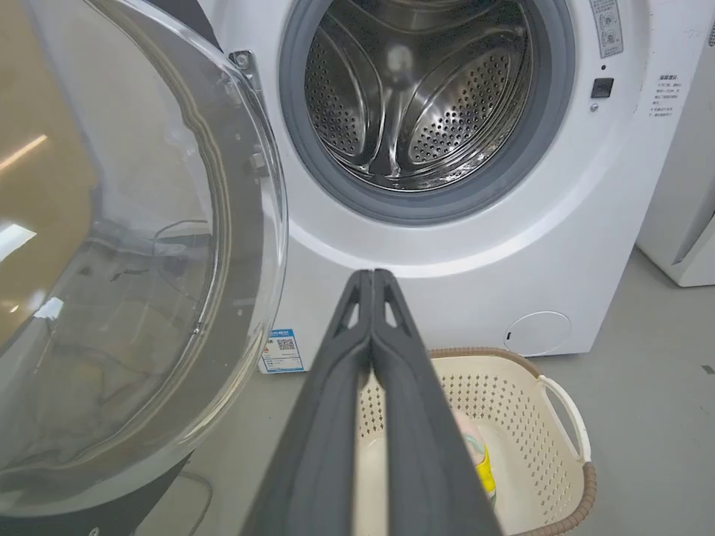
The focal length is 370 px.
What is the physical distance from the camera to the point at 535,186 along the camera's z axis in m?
0.469

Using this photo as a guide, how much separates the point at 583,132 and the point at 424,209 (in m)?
0.220

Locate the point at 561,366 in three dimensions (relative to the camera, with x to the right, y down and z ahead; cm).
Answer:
(37.6, 18.4, 65.4)

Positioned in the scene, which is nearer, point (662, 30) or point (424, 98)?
point (662, 30)

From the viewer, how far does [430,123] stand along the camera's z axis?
744mm

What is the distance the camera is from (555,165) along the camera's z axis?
45.2cm

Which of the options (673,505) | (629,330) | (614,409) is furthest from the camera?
(629,330)

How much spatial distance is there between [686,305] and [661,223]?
0.651 feet

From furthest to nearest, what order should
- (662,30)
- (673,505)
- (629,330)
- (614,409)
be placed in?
1. (629,330)
2. (614,409)
3. (673,505)
4. (662,30)

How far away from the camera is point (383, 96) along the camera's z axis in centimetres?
74.7

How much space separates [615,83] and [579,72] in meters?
0.047

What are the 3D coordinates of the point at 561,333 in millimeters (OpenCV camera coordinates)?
(348, 114, 605)

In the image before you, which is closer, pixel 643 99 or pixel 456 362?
pixel 643 99

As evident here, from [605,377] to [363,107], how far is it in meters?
0.706

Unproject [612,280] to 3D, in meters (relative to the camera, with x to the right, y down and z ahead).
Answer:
(0.393, 0.020, 0.535)

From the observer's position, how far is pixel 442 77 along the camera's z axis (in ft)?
2.278

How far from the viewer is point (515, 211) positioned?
1.611 ft

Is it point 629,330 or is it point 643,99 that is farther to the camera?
point 629,330

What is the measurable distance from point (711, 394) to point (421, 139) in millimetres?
710

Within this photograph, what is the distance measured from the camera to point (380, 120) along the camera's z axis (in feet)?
2.549

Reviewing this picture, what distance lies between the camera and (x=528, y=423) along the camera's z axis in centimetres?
49.7

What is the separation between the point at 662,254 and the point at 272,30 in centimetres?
94.1

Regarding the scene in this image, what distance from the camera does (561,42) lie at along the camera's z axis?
0.369m
